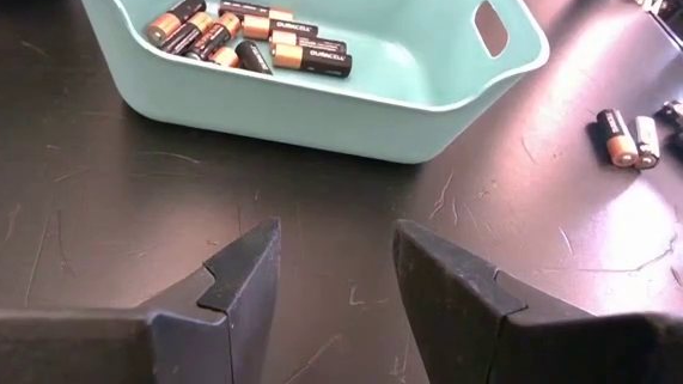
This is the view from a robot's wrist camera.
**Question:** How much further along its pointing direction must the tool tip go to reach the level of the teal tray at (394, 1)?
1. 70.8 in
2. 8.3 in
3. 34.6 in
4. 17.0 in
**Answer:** 2. 8.3 in

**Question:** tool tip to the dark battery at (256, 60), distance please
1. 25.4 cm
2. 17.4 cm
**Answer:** 2. 17.4 cm

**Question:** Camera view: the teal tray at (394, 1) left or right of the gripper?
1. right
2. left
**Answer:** 1. right

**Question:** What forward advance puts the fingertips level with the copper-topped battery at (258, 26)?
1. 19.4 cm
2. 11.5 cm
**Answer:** 1. 19.4 cm

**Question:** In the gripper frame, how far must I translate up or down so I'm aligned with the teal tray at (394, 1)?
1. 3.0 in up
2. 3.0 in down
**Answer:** 1. 3.0 in up

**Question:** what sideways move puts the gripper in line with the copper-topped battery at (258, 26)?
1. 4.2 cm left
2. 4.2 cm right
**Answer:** 1. 4.2 cm left

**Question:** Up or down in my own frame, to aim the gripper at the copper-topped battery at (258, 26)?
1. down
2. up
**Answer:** 2. up

